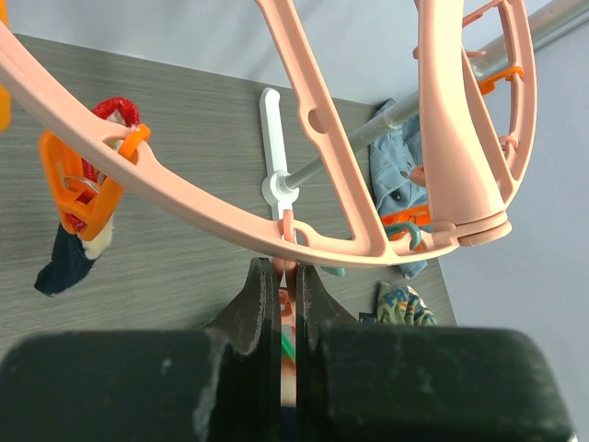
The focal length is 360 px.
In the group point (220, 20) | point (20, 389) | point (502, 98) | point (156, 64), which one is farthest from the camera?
point (502, 98)

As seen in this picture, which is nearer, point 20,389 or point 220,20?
point 20,389

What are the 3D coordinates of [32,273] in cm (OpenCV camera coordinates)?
(-27.9, 5.3, 37.9)

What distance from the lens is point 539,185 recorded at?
72.7 centimetres

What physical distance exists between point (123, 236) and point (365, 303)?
1.407 feet

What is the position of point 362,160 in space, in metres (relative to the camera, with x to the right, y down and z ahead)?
(0.144, -0.134, 0.780)

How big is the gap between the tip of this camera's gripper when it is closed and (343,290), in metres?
0.513

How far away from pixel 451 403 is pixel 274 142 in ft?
1.987

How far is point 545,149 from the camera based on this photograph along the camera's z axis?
28.17 inches

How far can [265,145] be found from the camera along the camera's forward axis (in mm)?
618

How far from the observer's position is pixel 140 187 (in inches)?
3.63

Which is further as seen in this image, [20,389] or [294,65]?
[294,65]

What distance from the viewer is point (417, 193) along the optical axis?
771 millimetres

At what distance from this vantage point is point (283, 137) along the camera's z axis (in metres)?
0.658

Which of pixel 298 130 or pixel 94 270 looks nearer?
pixel 94 270

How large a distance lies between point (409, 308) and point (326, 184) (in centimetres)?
27.6

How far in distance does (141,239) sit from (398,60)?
1.888 ft

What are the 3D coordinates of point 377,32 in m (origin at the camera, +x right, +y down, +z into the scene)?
(0.138, -0.319, 0.601)

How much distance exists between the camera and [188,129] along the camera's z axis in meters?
0.543

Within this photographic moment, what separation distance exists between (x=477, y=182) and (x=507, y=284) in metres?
0.740

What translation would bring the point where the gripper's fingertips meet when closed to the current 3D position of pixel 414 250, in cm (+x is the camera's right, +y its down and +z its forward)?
(5.6, -0.6, 0.9)

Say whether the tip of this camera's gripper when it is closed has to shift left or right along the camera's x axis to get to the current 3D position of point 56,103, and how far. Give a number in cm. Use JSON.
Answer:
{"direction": "left", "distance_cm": 5.3}

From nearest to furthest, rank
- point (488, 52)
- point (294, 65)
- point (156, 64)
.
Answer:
point (294, 65) < point (488, 52) < point (156, 64)

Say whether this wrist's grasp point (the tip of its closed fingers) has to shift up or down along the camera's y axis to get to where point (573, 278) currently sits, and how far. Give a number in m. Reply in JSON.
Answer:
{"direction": "down", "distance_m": 0.089}

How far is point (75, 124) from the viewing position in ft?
0.280

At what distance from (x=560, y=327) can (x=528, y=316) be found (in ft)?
0.187

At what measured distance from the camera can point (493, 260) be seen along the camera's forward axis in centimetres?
79.9
